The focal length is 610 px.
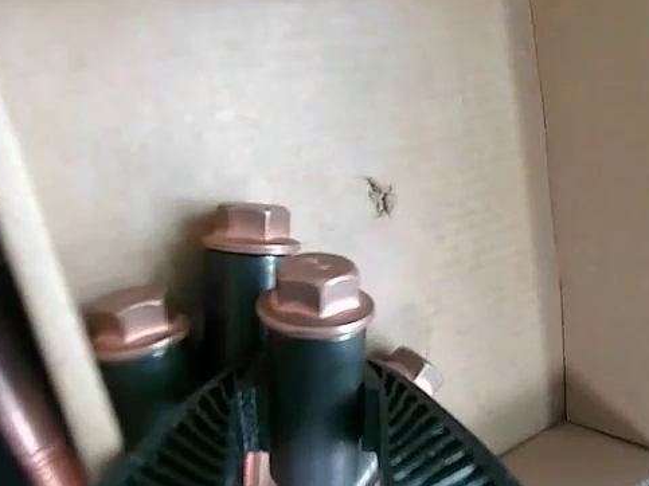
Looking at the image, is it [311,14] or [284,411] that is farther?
[311,14]

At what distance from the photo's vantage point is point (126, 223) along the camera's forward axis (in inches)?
5.55

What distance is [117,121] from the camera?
5.43 inches

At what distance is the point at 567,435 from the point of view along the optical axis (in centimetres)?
22.1

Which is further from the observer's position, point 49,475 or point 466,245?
point 466,245

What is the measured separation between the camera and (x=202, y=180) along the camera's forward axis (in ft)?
0.489

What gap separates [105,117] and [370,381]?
0.081 meters

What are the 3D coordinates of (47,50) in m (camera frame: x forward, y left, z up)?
(0.130, 0.057, 0.040)

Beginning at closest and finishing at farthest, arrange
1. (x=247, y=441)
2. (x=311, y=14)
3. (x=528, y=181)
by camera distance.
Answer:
(x=247, y=441)
(x=311, y=14)
(x=528, y=181)

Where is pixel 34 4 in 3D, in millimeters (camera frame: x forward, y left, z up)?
(128, 59, 48)

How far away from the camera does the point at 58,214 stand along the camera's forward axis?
0.438 ft

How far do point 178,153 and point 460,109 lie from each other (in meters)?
0.091

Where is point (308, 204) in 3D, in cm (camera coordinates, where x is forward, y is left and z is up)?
(16.4, 0.4, 1.0)

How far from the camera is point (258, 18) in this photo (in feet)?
0.502

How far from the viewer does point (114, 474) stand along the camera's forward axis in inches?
3.55

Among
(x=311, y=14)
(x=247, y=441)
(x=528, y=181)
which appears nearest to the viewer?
(x=247, y=441)

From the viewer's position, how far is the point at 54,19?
0.130m

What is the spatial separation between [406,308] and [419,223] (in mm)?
26

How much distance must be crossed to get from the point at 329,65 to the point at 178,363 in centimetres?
8.6

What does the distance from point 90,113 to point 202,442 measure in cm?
7.7

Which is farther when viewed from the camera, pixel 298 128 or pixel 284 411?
pixel 298 128

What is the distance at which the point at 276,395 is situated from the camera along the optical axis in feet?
0.381

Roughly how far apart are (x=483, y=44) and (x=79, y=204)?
0.423 feet
